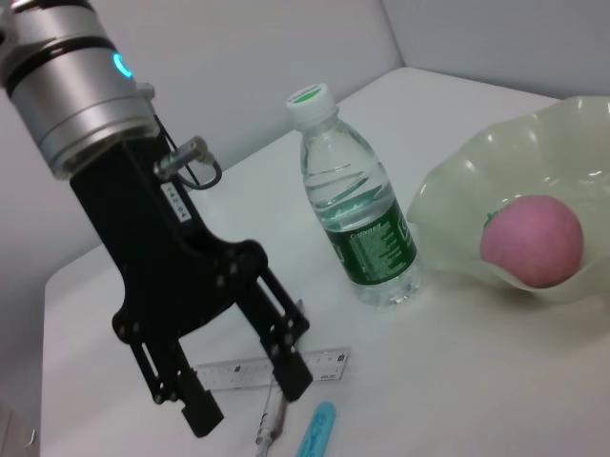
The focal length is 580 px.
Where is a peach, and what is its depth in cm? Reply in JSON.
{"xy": [532, 241], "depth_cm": 37.3}
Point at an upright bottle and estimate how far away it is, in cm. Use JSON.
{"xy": [356, 213], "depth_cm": 40.7}
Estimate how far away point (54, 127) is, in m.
0.269
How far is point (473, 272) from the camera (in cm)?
39.3
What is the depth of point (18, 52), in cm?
26.6
